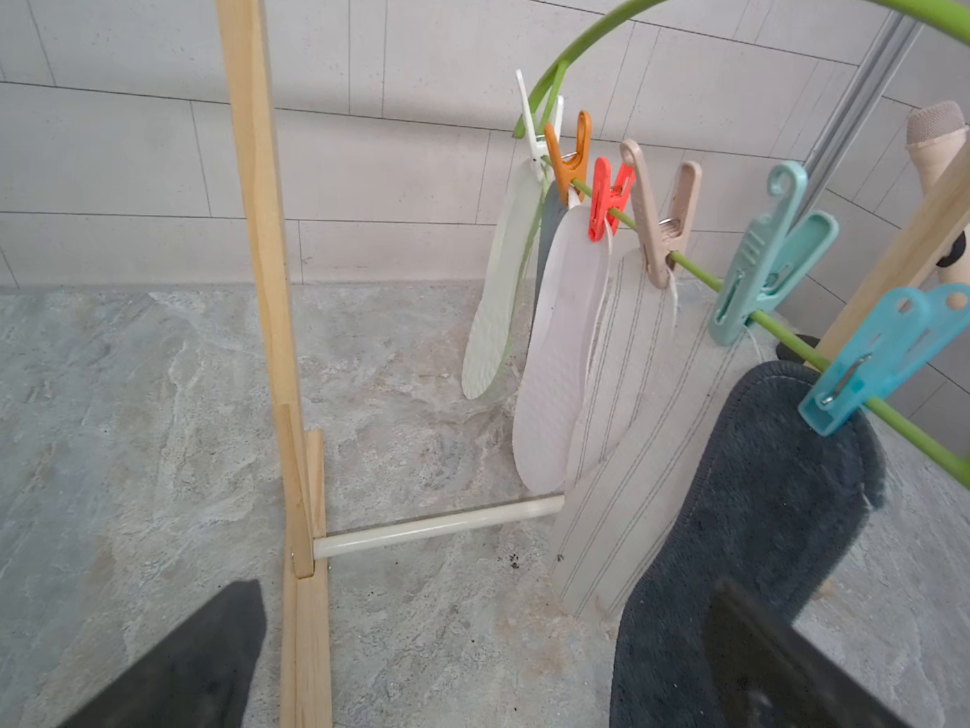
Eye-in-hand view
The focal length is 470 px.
- If a plate must go to the left of both the light blue peg and the shoe insoles in the image, which one must it go beside, the shoe insoles or the light blue peg?
- the shoe insoles
- To keep the grey felt insole near (766, 494) from colliding with the white insole near (558, 341), which sideways direction in the image should it not be moved, left or right?
- left
- In a copy of this image mirrored left-to-right, is the shoe insoles to the left or right of the light blue peg?
- right
- If the image were spun half a turn in its own plane, would the grey felt insole near (766, 494) lie to the right or left of the white insole near (558, 341)?
- left
- In pixel coordinates with the origin at the top-left and y increasing downward, which has the larger y value: the white insole near (558, 341) or the grey felt insole near (766, 494)?
- the grey felt insole
